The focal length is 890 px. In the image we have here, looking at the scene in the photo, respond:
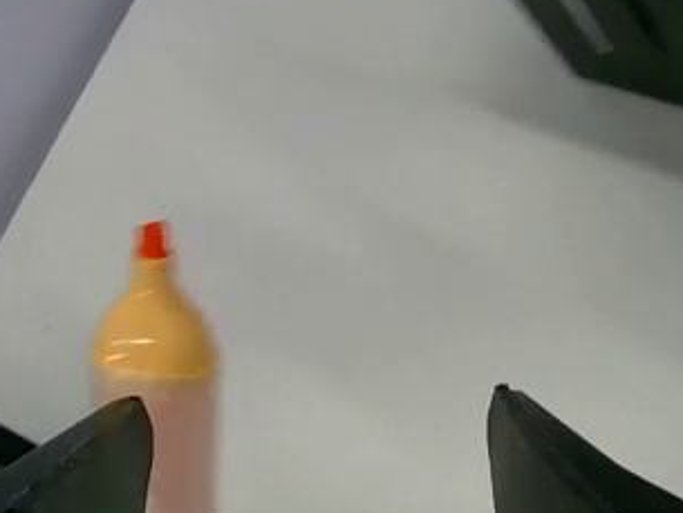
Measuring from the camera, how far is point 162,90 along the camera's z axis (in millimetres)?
579

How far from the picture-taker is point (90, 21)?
64.6 cm

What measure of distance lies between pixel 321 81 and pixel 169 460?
0.354 meters

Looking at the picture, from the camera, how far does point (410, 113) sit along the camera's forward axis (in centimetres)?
44.9

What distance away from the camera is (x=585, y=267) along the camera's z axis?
36.6 cm

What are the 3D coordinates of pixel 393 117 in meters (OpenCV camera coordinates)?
(0.026, -0.070, 0.455)

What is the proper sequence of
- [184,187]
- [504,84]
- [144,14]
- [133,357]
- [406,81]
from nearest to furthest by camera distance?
[133,357]
[504,84]
[406,81]
[184,187]
[144,14]

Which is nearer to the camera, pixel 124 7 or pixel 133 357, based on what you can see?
pixel 133 357

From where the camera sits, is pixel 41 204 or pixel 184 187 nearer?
pixel 184 187

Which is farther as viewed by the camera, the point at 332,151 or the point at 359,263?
the point at 332,151

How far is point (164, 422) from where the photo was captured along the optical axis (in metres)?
0.164

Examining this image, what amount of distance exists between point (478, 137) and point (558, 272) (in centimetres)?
8.3

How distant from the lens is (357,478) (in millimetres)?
396

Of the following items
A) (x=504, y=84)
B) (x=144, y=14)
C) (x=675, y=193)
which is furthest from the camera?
(x=144, y=14)

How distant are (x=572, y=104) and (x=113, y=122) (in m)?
0.329

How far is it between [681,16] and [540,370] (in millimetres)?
147

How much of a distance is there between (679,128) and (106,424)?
0.299 meters

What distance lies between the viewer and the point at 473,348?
38.4 centimetres

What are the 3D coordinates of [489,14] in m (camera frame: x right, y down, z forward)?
(0.073, -0.119, 0.441)

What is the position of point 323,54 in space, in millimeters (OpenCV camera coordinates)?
(-10, -112, 501)

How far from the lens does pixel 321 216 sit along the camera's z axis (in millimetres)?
462

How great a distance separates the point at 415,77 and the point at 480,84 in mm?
40

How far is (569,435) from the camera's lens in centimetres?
12.0
